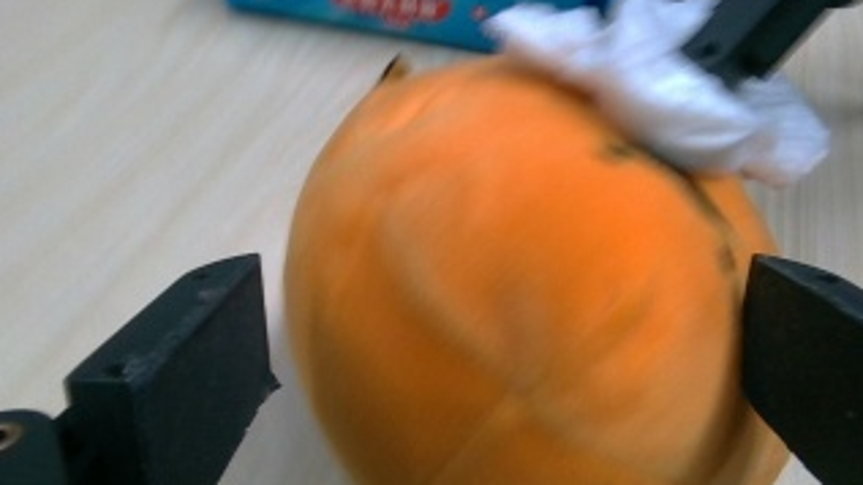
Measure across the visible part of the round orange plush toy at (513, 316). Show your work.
Physical size ≈ 7.1 cm
Edges: (290, 331), (739, 302)
Size in pixels = √((739 - 290)² + (331 - 302)²) = 450 px
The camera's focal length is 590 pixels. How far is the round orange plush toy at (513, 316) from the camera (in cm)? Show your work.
Depth = focal length × physical size / size in pixels = 590 × 7.1 / 450 = 9.3 cm
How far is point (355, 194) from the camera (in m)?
0.096
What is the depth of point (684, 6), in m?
0.112
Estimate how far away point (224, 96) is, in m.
0.273
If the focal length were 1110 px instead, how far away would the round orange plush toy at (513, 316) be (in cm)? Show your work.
Depth = focal length × physical size / size in pixels = 1110 × 7.1 / 450 = 17.5 cm
